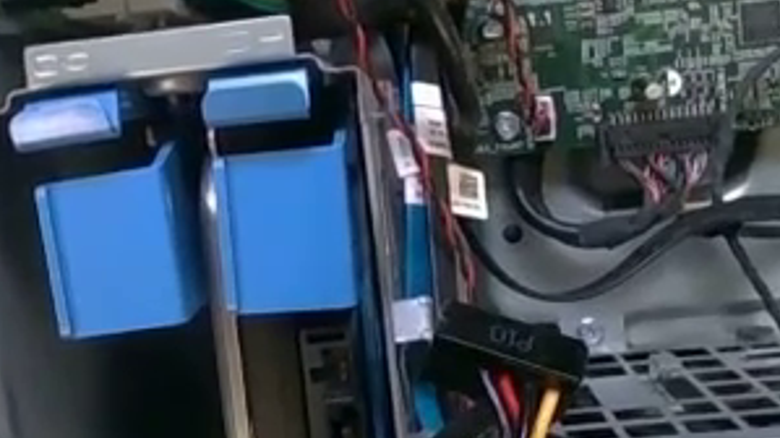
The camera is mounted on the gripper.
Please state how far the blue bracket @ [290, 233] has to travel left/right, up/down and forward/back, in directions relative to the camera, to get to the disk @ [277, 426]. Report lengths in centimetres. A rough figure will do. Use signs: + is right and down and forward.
+0, +3, +1
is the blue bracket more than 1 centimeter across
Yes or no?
Yes
